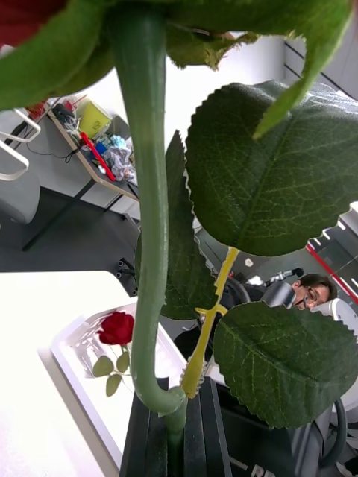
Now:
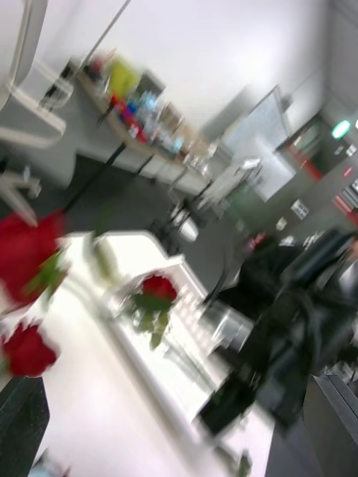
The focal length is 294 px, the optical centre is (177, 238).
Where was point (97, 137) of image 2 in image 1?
[66, 172]
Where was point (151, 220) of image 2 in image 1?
[119, 256]
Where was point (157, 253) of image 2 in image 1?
[120, 290]
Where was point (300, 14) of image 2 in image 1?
[260, 73]
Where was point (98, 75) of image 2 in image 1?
[70, 114]
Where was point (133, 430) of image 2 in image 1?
out of view
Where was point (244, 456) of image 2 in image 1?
out of view
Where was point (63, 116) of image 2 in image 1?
[32, 151]
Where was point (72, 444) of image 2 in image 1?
out of view
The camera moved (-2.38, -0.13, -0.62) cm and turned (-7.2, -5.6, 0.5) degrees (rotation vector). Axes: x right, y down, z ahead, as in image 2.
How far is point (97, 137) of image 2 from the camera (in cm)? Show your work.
Same point in image 1: (66, 172)
Lens distortion: small
Corrected for the turn = (66, 172) rotated by (7.2, 5.6, -0.5) degrees = (94, 136)
Disparity in x = 94 - 97 = -3 px, too small to triangulate
Depth ≈ 264.6 cm
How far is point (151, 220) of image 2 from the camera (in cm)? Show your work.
Same point in image 1: (119, 256)
Lens distortion: small
Corrected for the turn = (119, 256) rotated by (7.2, 5.6, -0.5) degrees = (148, 219)
Disparity in x = 148 - 151 = -3 px, too small to triangulate
Depth ≈ 305.0 cm
